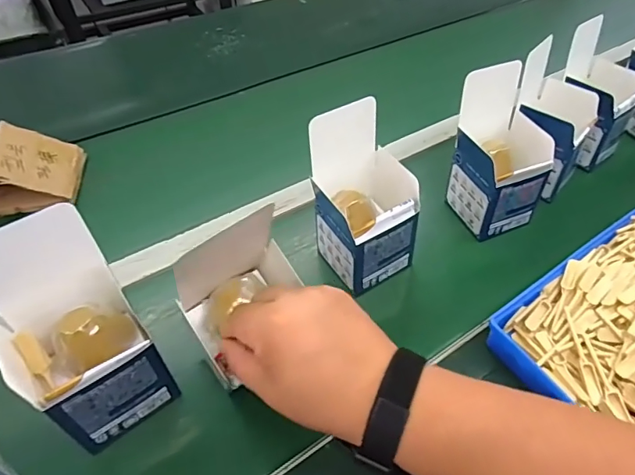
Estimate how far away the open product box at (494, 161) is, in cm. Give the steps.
Edges: (518, 60), (489, 238)
Physical span ≈ 21.3 cm
Span in the image = √((518 − 489)² + (238 − 60)²) = 180 px
Focal length ≈ 460 px
Depth = focal length × physical span ÷ span in the image = 460 × 21.3 ÷ 180 = 54.4 cm
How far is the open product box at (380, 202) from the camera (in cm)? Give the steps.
Edges: (356, 100), (371, 288)
Physical span ≈ 19.8 cm
Span in the image = √((371 − 356)² + (288 − 100)²) = 189 px
Depth = focal length × physical span ÷ span in the image = 460 × 19.8 ÷ 189 = 48.2 cm
